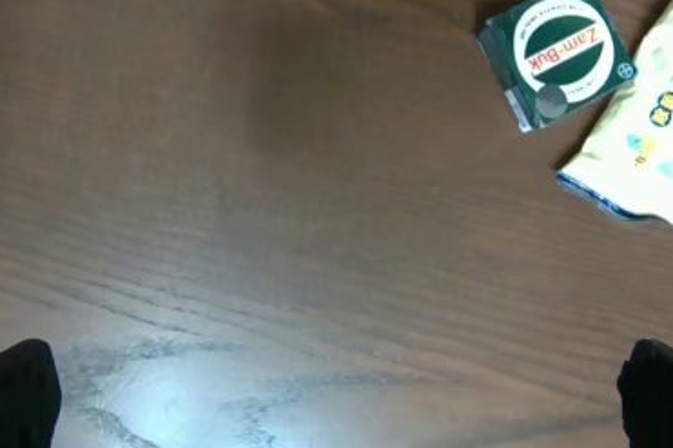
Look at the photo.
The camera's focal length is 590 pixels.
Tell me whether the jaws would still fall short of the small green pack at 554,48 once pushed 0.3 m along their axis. No.
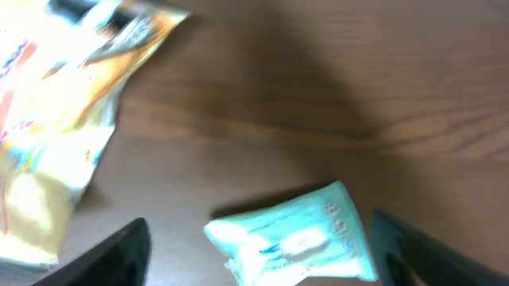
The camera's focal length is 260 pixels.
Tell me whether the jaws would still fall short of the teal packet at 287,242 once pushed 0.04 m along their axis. Yes.
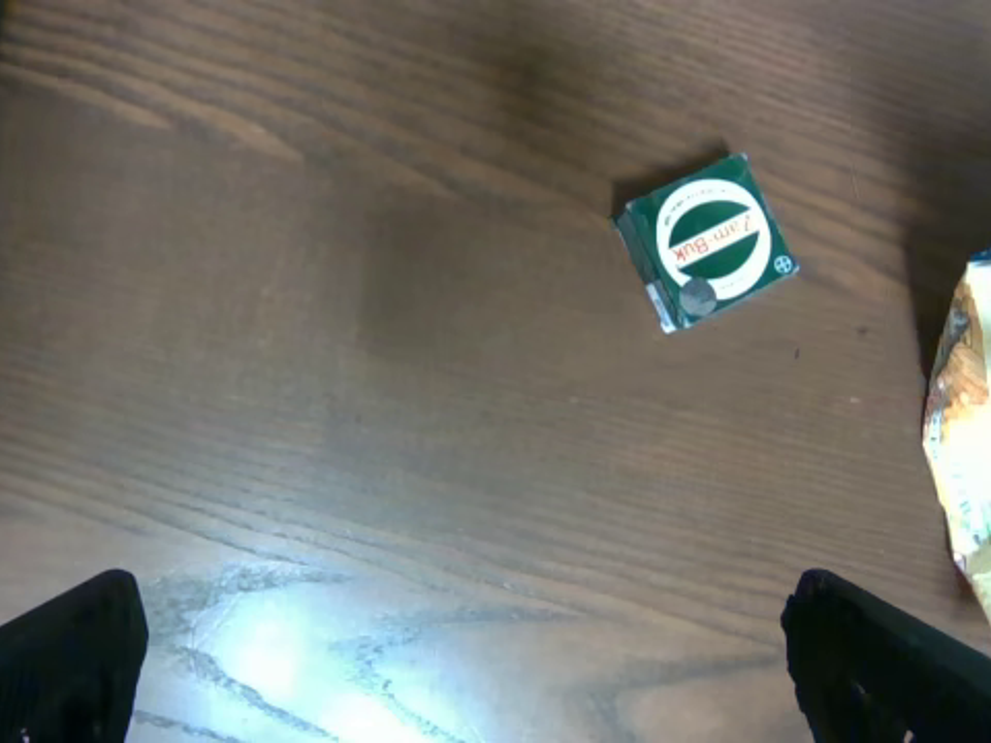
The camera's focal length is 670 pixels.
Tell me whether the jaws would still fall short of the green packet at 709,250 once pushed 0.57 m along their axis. No.
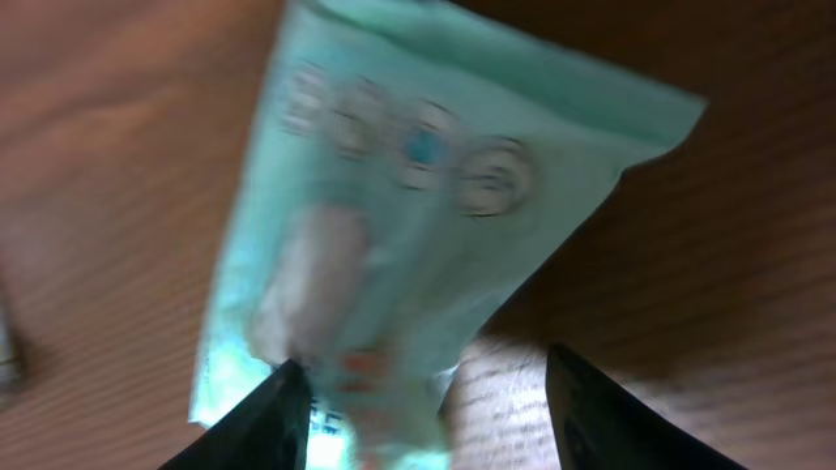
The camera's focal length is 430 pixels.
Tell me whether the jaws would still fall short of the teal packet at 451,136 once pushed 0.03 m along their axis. No.
